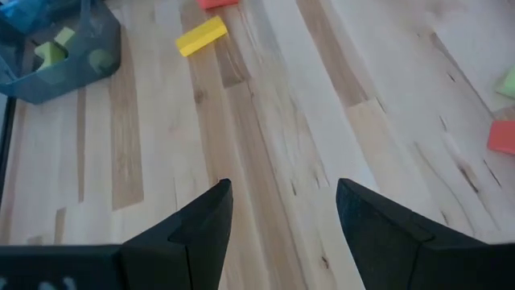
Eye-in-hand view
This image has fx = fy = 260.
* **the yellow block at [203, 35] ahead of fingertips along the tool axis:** 31.1 centimeters
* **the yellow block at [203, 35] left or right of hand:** Left
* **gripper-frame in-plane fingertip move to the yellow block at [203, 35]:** 9.3 centimeters to the left, then 7.4 centimeters up
